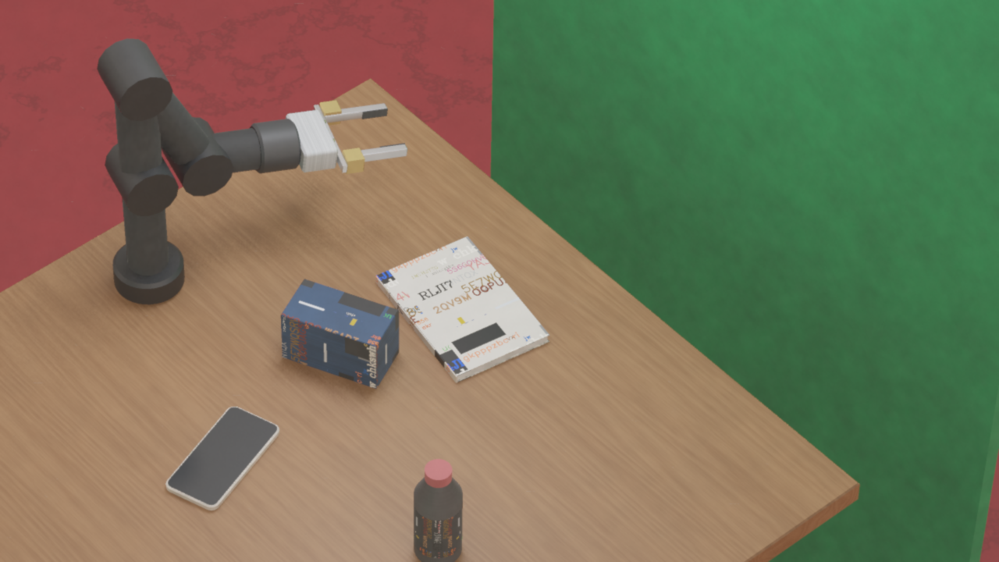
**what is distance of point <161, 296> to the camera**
14.6 feet

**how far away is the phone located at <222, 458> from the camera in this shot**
14.1 feet

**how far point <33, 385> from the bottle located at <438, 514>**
1.8 feet

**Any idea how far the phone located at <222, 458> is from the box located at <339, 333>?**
0.6 feet

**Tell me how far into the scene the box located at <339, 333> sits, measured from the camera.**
14.3 feet

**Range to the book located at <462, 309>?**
14.6 feet

